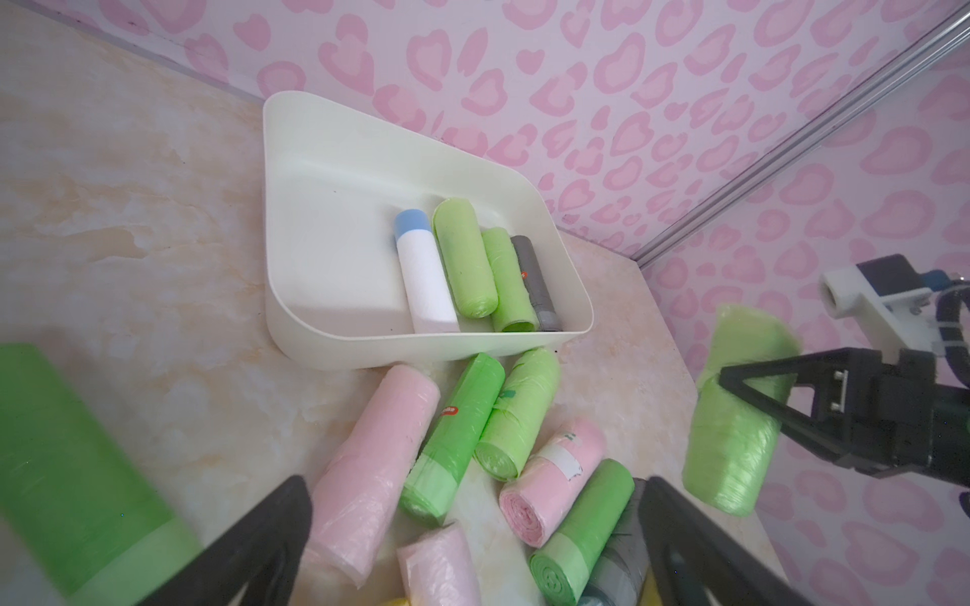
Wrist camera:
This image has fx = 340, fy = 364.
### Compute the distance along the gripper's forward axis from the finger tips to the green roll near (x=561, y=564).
about 9.5 centimetres

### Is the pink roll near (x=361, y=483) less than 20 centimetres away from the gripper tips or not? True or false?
true

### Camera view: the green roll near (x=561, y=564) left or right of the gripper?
right

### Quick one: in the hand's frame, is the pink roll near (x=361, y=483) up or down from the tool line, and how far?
down by 11.3 centimetres

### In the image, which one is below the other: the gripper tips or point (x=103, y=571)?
point (x=103, y=571)

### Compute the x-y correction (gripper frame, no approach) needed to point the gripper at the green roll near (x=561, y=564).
right by 7.1 centimetres and down by 21.8 centimetres

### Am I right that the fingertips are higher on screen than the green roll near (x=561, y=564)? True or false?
true

